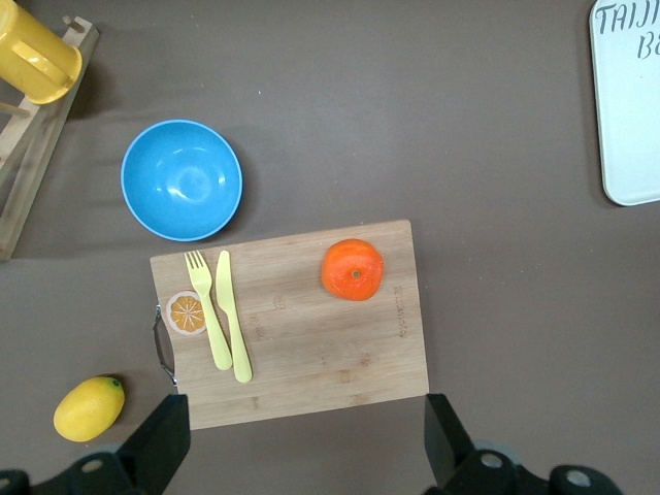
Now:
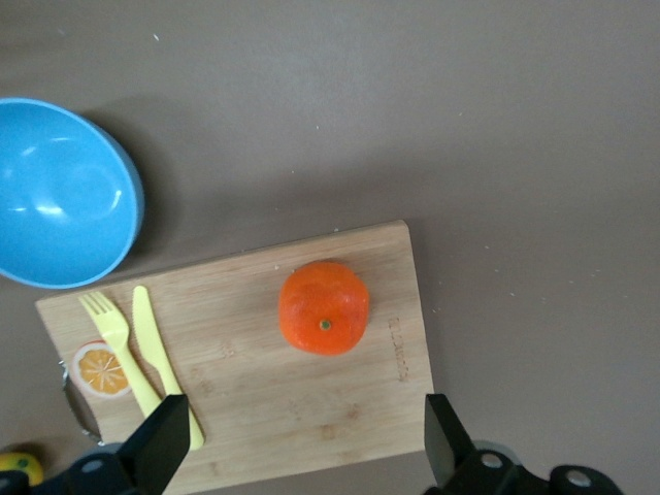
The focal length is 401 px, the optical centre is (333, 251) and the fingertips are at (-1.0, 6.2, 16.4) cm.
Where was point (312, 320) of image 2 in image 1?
[347, 270]
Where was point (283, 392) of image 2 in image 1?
[314, 340]
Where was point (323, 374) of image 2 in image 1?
[345, 327]
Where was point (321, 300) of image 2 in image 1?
[354, 257]
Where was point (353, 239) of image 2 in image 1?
[373, 228]
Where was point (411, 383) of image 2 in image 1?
[408, 338]
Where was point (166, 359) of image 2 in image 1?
[234, 307]
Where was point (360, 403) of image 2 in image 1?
[370, 353]
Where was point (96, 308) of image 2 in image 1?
[192, 264]
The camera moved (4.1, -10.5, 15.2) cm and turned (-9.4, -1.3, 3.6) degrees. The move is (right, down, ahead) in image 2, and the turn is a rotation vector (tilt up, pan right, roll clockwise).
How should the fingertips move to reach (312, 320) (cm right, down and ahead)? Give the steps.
In image 1: (347, 270)
Lens distortion: small
Without the rotation = (347, 270) rotated by (9.4, 1.3, -3.6) degrees = (355, 203)
Parallax in y = 203 - 320 = -117 px
Pixels from centre = 203 - 251 = -48 px
Depth = (focal length * move down - pixels from centre * move ahead) / parallax = (401 * (-10.5) - (-48) * 15.2) / (-117) = (-4210.5 - (-729.6)) / (-117) = -3480.9 / (-117) = 29.8 cm
Right of the camera = (x - centre x) * depth / focal length = (312 - 333) * 29.8 / 401 = -1.6 cm
Down from the camera = (y - centre y) * depth / focal length = (320 - 251) * 29.8 / 401 = 5.1 cm
From the fingertips = (right, down, depth) - fingertips = (-1.6, 5.1, 29.8) - (-1.0, 6.2, 16.4) = (-0.6, -1.1, 13.4) cm
Between the fingers? no
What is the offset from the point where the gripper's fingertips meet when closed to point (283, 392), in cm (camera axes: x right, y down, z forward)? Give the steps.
In image 1: (314, 340)
Lens distortion: small
Without the rotation = (314, 340) rotated by (9.4, 1.3, -3.6) degrees = (327, 274)
Parallax in y = 274 - 392 = -118 px
Pixels from centre = 274 - 251 = 23 px
Depth = (focal length * move down - pixels from centre * move ahead) / parallax = (401 * (-10.5) - 23 * 15.2) / (-118) = (-4210.5 - 349.6) / (-118) = -4560.1 / (-118) = 38.6 cm
Right of the camera = (x - centre x) * depth / focal length = (283 - 333) * 38.6 / 401 = -4.8 cm
Down from the camera = (y - centre y) * depth / focal length = (392 - 251) * 38.6 / 401 = 13.6 cm
From the fingertips = (right, down, depth) - fingertips = (-4.8, 13.6, 38.6) - (-1.0, 6.2, 16.4) = (-3.8, 7.4, 22.2) cm
Between the fingers? no
